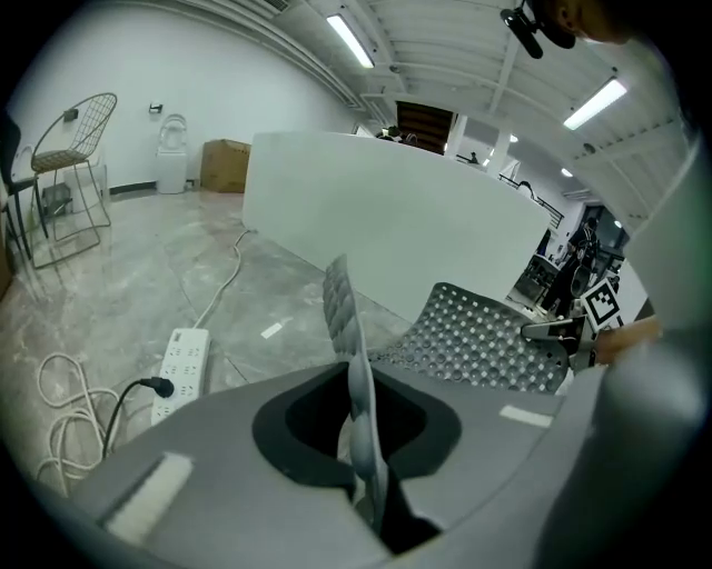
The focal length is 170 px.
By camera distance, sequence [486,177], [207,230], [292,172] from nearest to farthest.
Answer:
[486,177] < [292,172] < [207,230]

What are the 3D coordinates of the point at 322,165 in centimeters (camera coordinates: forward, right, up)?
(59.2, -11.5, 47.2)

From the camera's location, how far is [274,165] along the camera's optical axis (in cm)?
70.3

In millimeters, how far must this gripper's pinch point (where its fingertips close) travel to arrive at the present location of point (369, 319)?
482

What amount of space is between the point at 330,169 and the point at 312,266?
42.5cm

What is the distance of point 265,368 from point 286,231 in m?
0.666

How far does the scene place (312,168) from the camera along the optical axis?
2.027 feet

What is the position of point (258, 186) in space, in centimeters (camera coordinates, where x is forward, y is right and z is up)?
(79.9, -51.4, 53.9)

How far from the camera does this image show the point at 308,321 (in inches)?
19.12

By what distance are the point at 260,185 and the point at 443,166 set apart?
88.1cm

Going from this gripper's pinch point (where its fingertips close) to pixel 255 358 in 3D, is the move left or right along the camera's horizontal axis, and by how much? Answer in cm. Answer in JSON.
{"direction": "left", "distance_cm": 22.3}

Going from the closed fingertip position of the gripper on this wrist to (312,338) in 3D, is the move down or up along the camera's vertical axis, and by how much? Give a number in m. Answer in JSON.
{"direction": "down", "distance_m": 0.100}

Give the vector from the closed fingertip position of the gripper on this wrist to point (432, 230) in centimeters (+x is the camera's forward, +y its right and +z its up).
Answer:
(38.5, 25.2, 21.9)

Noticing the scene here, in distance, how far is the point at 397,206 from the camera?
1.708ft

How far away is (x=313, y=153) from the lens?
591 millimetres

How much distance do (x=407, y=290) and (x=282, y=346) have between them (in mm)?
455

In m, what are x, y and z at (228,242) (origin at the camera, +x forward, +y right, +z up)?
(0.716, -0.603, 0.195)

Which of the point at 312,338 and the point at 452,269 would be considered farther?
the point at 452,269

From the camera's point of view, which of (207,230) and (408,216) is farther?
(207,230)

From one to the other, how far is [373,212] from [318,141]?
1.277ft

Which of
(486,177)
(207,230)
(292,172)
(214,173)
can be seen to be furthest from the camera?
(214,173)

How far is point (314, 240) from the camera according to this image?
0.734m

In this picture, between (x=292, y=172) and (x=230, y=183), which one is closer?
(x=292, y=172)

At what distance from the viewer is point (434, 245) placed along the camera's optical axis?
19.91 inches

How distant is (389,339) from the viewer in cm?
52.2

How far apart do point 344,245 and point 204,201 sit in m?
1.577

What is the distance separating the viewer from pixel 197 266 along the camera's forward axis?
19.95 inches
